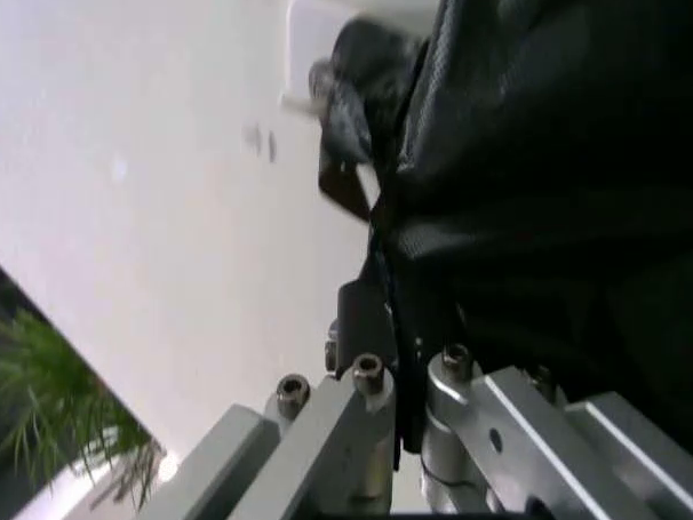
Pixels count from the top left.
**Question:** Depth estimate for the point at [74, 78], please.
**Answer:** About 37.9 centimeters from the camera.

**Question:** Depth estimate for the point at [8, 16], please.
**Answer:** About 40.2 centimeters from the camera.

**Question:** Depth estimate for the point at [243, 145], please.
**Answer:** About 27.5 centimeters from the camera.

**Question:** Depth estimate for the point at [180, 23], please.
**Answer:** About 26.2 centimeters from the camera.

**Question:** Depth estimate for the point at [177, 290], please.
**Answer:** About 44.6 centimeters from the camera.

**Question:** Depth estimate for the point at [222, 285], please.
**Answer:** About 37.9 centimeters from the camera.

